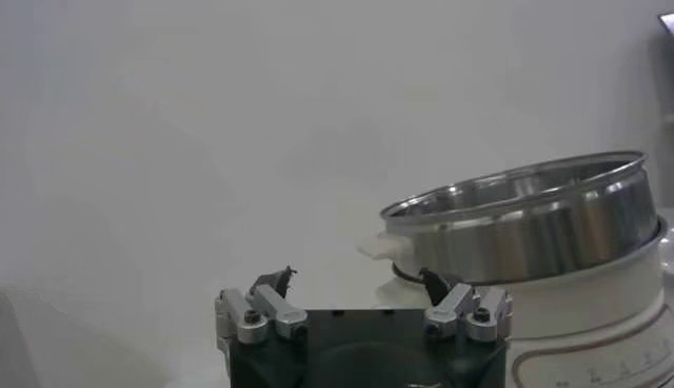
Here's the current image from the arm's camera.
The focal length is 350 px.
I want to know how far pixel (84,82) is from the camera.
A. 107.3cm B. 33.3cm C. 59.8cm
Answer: C
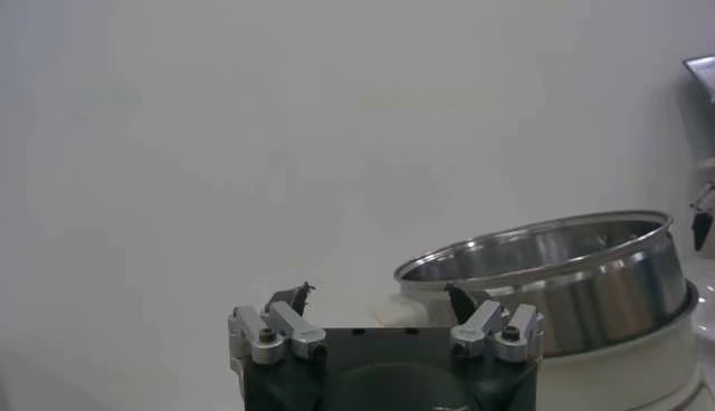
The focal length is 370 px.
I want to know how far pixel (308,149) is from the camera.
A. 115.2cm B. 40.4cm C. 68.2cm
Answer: C
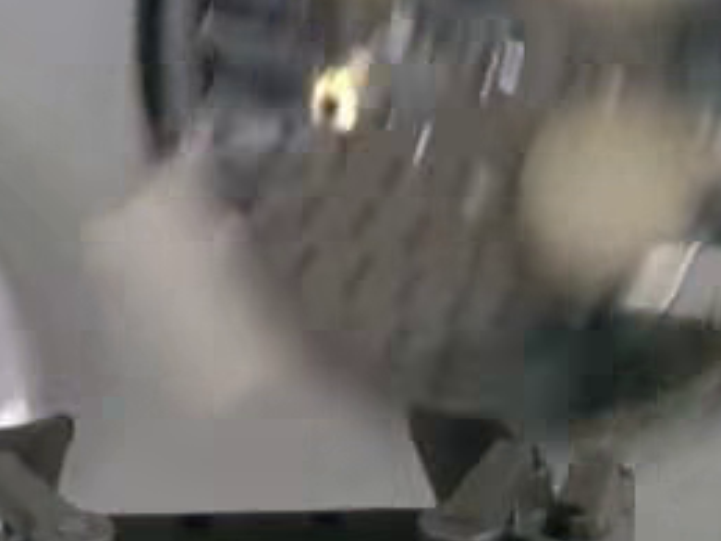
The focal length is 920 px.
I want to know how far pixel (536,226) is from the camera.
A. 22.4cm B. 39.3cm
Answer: B
